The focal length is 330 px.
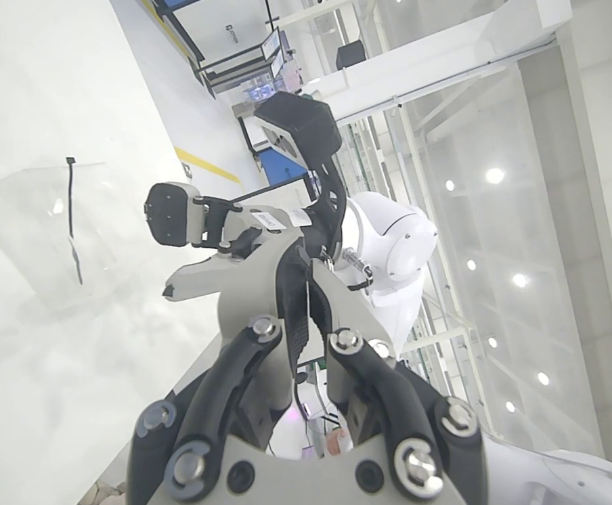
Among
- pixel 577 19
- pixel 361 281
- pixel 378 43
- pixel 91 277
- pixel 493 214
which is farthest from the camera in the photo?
pixel 378 43

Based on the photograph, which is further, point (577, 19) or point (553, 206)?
point (553, 206)

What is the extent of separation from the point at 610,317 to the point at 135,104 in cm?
463.3

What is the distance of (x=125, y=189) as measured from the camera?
14.05 inches

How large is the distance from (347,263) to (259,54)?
3.691m

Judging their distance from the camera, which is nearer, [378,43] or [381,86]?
[381,86]

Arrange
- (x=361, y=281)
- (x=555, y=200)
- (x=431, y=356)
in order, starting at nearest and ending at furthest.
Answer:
(x=361, y=281) < (x=555, y=200) < (x=431, y=356)

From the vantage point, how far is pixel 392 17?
433.9cm

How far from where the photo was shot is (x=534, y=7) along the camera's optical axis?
268.0cm

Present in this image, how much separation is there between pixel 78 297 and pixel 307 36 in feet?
17.537

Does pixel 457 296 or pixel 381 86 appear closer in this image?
pixel 381 86

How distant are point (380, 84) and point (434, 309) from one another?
11.655ft

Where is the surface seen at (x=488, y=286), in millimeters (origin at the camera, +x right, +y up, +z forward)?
(2681, -503, 4463)

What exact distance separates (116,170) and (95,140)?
36 mm

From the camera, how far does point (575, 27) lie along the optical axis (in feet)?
8.691

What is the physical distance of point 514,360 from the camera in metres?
4.426

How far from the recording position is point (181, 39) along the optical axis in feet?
9.444

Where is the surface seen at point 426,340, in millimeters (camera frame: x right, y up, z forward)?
(1991, -1453, 5006)

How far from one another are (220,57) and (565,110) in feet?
11.748

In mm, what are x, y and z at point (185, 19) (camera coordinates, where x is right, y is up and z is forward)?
(-1044, 2019, 2669)

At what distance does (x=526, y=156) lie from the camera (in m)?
3.431

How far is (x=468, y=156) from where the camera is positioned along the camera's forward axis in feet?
13.477

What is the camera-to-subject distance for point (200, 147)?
2380mm
